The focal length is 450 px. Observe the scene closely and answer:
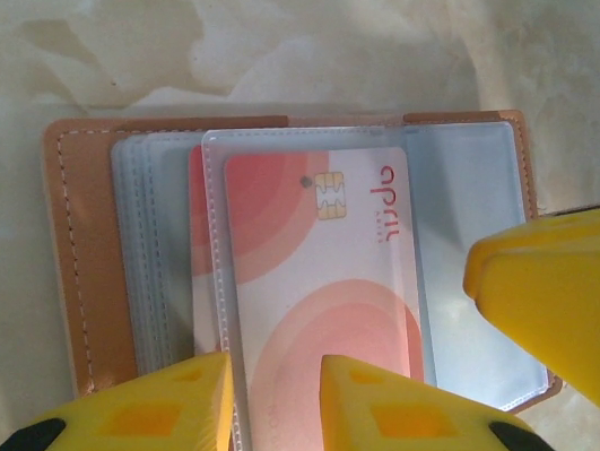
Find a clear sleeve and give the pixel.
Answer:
(214, 222)

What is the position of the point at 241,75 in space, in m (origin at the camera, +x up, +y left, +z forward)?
(0.039, 0.015, 0.113)

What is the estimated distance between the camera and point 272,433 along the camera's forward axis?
105 mm

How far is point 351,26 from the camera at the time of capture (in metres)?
0.134

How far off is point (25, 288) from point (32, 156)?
0.027 metres

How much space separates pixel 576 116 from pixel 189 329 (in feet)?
0.652

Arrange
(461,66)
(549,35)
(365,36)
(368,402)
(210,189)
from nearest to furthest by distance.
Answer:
(368,402) < (210,189) < (365,36) < (461,66) < (549,35)

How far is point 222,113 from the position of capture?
0.110m

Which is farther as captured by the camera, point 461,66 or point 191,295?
point 461,66

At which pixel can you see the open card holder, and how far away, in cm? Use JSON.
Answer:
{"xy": [76, 267], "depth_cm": 8.9}

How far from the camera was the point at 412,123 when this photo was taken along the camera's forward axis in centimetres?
14.4

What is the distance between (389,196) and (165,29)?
72 millimetres

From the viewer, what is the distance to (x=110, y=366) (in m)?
0.092

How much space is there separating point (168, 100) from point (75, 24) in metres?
0.025

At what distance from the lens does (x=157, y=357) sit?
97 millimetres

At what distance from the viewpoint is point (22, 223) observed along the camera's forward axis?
3.34 inches

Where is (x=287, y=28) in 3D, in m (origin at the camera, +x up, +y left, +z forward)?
(0.054, 0.003, 0.121)

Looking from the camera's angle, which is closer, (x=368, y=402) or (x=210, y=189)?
(x=368, y=402)

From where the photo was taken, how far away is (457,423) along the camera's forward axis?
0.066 m
